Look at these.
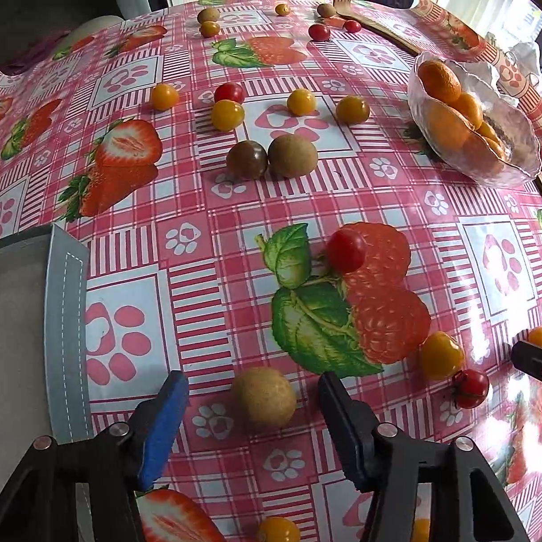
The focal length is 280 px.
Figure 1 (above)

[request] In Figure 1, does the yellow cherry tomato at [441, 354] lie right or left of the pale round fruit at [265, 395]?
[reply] Right.
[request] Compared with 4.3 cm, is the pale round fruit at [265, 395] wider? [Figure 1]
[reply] No.
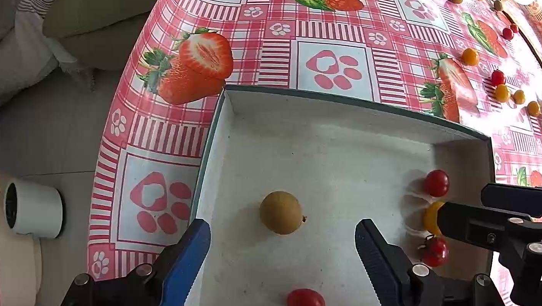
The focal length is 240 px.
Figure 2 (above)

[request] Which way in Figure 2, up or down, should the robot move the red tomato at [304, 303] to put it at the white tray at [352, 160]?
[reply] Up.
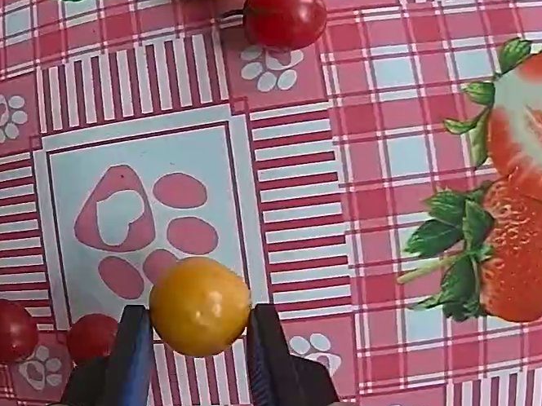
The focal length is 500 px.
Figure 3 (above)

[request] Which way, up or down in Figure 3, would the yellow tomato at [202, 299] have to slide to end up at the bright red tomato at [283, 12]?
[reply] Up.
